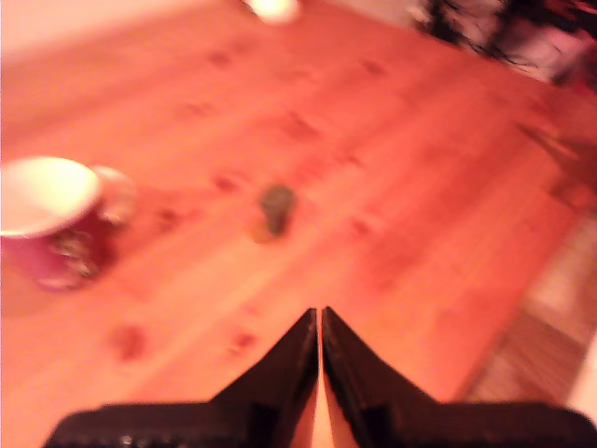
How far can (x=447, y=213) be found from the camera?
0.422 m

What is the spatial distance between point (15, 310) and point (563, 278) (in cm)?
45.4

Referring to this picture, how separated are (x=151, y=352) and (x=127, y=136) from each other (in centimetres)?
25.9

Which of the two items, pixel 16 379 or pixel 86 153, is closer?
pixel 16 379

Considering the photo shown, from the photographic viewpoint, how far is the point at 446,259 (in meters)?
0.383

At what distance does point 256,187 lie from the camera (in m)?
0.426

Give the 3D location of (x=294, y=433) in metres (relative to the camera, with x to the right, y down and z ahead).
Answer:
(-0.001, 0.039, 0.080)

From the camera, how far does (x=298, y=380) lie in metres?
0.085

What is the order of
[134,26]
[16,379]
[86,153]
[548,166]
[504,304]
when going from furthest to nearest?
1. [134,26]
2. [548,166]
3. [86,153]
4. [504,304]
5. [16,379]

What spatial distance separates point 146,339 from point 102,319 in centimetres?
3.9

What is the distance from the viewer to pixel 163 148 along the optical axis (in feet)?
1.487

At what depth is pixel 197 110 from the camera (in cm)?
50.4

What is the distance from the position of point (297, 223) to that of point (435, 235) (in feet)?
0.433

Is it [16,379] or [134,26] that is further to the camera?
[134,26]

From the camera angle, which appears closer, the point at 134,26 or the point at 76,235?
the point at 76,235

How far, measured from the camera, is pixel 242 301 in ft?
1.110

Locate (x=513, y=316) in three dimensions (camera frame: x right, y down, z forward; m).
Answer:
(0.175, 0.074, 0.350)

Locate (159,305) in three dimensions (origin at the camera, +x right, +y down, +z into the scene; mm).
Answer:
(-111, 61, 330)

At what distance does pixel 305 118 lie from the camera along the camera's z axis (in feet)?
1.674

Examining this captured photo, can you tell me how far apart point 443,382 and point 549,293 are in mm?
138

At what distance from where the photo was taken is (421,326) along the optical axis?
0.337 m

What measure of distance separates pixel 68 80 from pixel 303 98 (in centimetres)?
29.1

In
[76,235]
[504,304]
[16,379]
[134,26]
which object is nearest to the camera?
[16,379]
